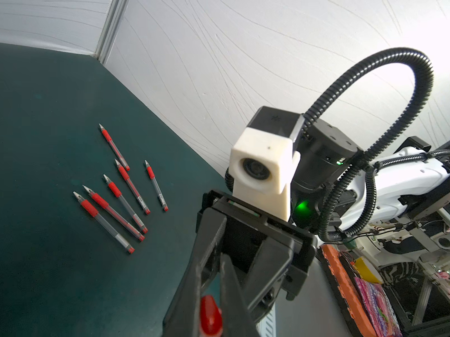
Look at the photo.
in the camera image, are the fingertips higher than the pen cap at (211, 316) yes
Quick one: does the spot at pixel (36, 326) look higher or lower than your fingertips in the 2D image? lower
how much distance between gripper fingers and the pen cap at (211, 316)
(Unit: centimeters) 1.9
